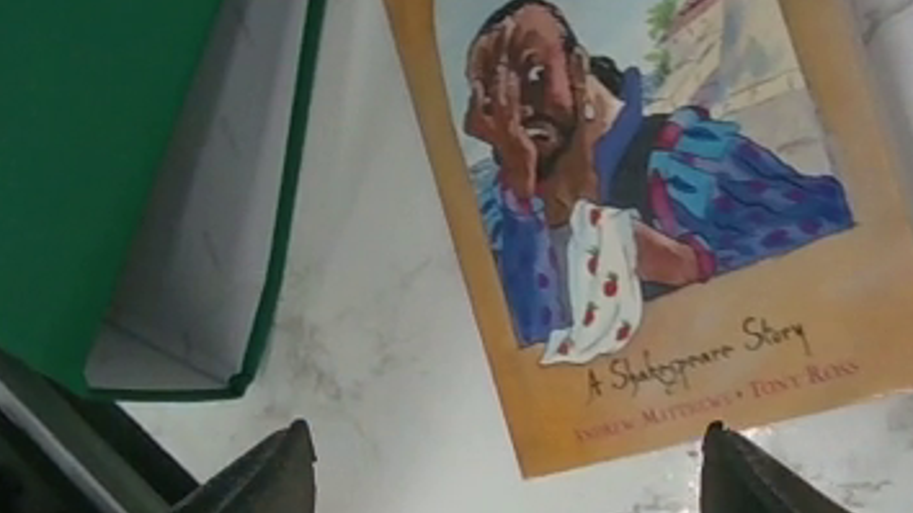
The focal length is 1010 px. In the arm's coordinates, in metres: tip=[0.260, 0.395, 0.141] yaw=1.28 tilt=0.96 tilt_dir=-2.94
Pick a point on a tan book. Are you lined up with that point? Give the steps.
Tan book: at (674, 207)
Where the gripper would land if it went straight down: (771, 378)
Offset right in the image ≈ -0.026 m
Offset up in the image ≈ 0.042 m
Image right, in the arm's axes = (cos(yaw), sin(yaw)) = (cos(1.28), sin(1.28)) = (0.287, 0.958)
Image up, in the arm's axes = (-sin(yaw), cos(yaw)) = (-0.958, 0.287)
Move = offset right × image right + offset up × image up = -0.026 × (0.287, 0.958) + 0.042 × (-0.958, 0.287) = (-0.048, -0.013) m
Goal = tip + move = (0.260, 0.395) + (-0.048, -0.013) = (0.212, 0.382) m
Distance to move = √((-0.048)² + (-0.013)²) = 0.050 m
Lined up (within 0.02 m)? 0.050 ≥ 0.02, so no
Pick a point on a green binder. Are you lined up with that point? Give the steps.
Green binder: at (16, 39)
Where the gripper would land if it went straight down: (771, 378)
Offset right in the image ≈ -0.244 m
Offset up in the image ≈ 0.103 m
Image right, in the arm's axes = (cos(yaw), sin(yaw)) = (cos(1.28), sin(1.28)) = (0.287, 0.958)
Image up, in the arm's axes = (-sin(yaw), cos(yaw)) = (-0.958, 0.287)
Move = offset right × image right + offset up × image up = -0.244 × (0.287, 0.958) + 0.103 × (-0.958, 0.287) = (-0.169, -0.204) m
Goal = tip + move = (0.260, 0.395) + (-0.169, -0.204) = (0.091, 0.191) m
Distance to move = √((-0.169)² + (-0.204)²) = 0.265 m
Lined up (within 0.02 m)? 0.265 ≥ 0.02, so no
